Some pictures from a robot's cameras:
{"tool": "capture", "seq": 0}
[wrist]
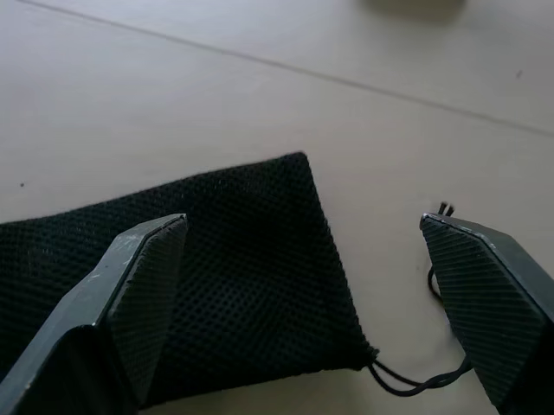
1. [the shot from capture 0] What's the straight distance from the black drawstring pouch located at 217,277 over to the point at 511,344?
9.4 cm
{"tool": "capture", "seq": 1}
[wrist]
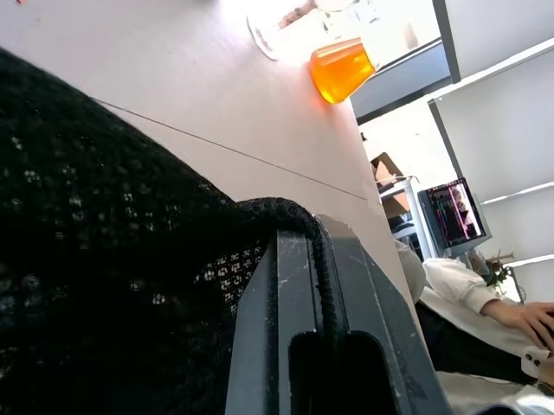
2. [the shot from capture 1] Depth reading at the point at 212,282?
10.1 cm
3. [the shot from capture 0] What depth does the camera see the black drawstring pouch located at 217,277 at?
13.0 cm
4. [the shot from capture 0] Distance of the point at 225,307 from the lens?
12.4 cm
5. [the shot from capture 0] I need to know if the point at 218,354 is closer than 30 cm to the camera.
yep
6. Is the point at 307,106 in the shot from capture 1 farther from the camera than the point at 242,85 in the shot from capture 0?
yep
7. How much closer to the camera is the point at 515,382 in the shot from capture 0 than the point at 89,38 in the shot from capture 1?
14.0 cm
